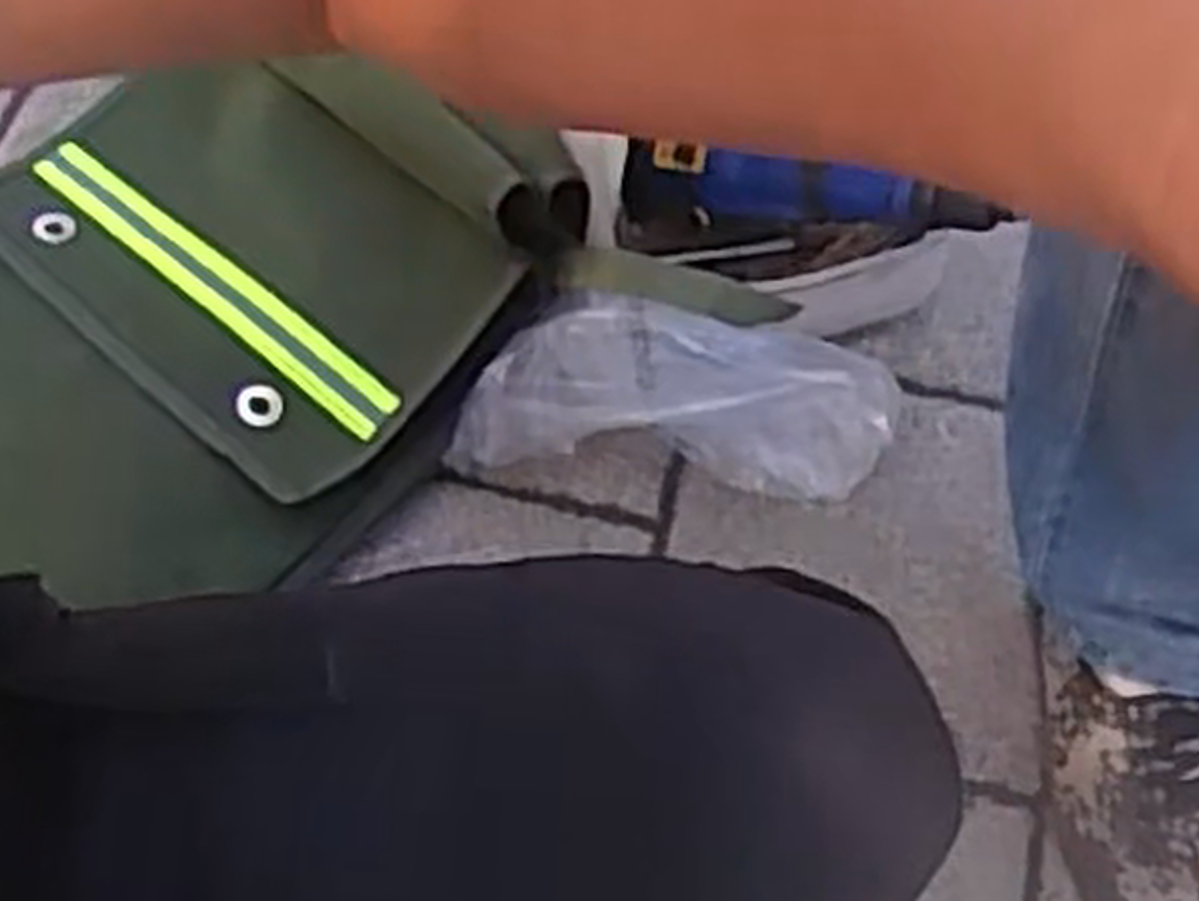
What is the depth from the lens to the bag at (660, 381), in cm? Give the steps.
Opposite edges: (480, 376), (900, 415)
Actual size across the view ≈ 25.3 cm
Size in pixels = sqrt((900 - 480)^2 + (415 - 376)^2) = 422 px
Focal length ≈ 1610 px
Depth = focal length * actual size / size in pixels = 1610 * 25.3 / 422 = 96.5 cm
